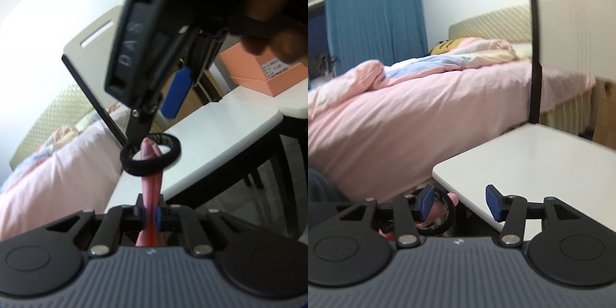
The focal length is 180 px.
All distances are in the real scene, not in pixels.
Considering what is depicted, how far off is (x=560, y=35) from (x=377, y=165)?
0.61 metres

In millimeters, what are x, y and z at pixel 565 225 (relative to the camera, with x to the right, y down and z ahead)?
(44, 31, 61)

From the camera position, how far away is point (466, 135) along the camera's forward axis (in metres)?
0.45

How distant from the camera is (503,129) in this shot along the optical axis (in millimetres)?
514

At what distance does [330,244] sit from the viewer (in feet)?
0.15

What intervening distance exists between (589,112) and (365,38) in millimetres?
3468

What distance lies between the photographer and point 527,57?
0.76 meters

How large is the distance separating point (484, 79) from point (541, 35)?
0.814 feet

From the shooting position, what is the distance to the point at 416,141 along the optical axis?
39.5 centimetres

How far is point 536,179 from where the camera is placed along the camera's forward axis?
32.3cm

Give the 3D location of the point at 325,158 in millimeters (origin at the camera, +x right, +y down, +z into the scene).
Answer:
(-304, 12, 307)

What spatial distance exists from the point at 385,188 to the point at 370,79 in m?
0.32

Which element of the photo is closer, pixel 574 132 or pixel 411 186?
pixel 411 186

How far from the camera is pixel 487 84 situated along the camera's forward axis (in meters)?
0.46

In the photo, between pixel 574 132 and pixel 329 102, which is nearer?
pixel 329 102

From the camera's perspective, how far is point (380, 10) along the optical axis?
7.110 ft

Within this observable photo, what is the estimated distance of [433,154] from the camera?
0.42 meters

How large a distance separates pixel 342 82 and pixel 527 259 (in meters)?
0.56

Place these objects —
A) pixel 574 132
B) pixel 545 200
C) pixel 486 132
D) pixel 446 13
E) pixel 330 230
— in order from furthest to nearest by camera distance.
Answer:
pixel 446 13, pixel 574 132, pixel 486 132, pixel 545 200, pixel 330 230

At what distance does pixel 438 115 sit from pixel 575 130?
0.88 metres

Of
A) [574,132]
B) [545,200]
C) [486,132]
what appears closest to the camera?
[545,200]

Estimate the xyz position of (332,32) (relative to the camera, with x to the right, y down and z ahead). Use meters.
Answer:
(-2.339, -2.194, 1.910)

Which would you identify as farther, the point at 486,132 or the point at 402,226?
the point at 486,132
